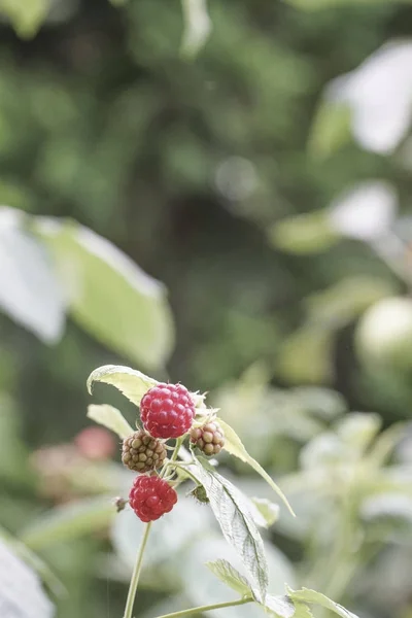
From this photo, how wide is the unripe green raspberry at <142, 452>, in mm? Somewhere near 14 millimeters.
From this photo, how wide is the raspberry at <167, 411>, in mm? Somewhere near 18 millimeters.
